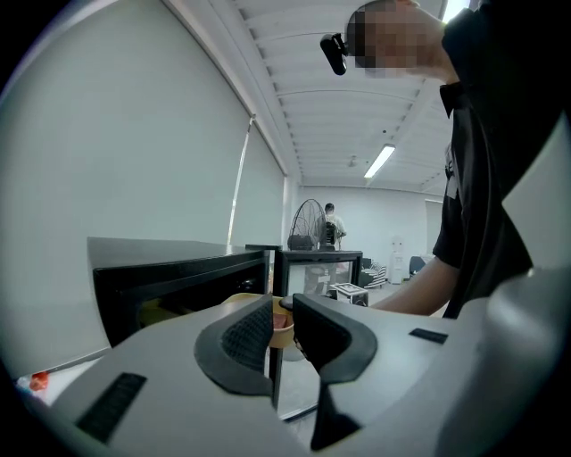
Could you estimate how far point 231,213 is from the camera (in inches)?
51.14

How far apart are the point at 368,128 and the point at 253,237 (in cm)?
247.9

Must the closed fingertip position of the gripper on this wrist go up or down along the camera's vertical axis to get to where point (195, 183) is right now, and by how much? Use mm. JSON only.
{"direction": "up", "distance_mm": 380}

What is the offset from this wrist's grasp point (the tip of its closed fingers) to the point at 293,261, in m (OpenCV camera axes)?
(0.023, 0.040, 0.273)

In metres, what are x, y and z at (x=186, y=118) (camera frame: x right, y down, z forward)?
(-0.632, -0.735, 0.622)

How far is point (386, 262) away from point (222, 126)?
177.76 inches

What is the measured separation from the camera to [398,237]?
122.98 inches

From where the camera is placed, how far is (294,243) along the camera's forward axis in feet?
3.50

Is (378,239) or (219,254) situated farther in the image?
(378,239)

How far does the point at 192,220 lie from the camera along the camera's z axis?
855 mm

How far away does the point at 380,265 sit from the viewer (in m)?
3.20

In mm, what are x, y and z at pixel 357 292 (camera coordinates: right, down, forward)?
(156, 132, 243)

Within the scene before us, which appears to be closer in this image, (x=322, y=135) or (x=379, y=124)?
(x=379, y=124)

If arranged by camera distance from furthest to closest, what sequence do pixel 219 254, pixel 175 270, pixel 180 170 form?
pixel 180 170 > pixel 219 254 > pixel 175 270

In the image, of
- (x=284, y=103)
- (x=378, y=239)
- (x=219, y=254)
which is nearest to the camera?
(x=219, y=254)

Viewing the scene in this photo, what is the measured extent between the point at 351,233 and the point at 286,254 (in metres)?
3.63

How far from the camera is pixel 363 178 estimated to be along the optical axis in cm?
331.7

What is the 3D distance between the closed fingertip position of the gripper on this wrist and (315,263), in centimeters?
33.9

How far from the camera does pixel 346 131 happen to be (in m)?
1.82

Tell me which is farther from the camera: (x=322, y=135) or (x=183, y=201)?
(x=322, y=135)

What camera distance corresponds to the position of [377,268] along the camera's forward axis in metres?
3.12

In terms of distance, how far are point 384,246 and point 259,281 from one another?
13.448 feet

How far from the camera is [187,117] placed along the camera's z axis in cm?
62.6

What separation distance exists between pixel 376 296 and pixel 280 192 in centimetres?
303.2

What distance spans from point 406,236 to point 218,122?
4782mm

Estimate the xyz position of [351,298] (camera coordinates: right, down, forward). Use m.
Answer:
(0.129, 0.131, 0.219)

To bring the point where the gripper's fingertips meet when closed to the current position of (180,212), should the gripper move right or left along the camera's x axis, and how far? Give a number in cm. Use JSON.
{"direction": "left", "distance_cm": 67.1}
